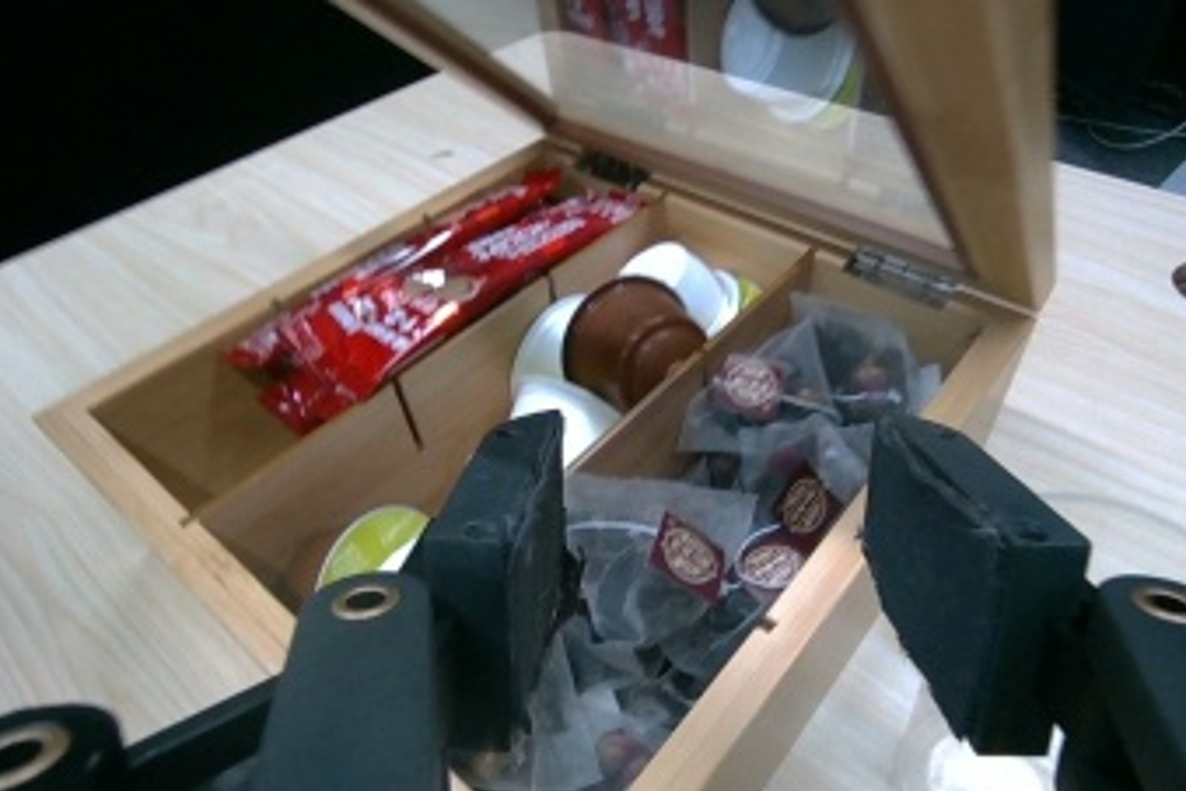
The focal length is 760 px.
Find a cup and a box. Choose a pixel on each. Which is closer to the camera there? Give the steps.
Cup: at (631, 337), depth: about 24.6 cm
Box: at (788, 180), depth: about 27.5 cm
Depths: 24.6 < 27.5
Closer: cup
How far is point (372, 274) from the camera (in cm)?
27.5
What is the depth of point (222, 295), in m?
0.402
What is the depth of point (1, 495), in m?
0.311
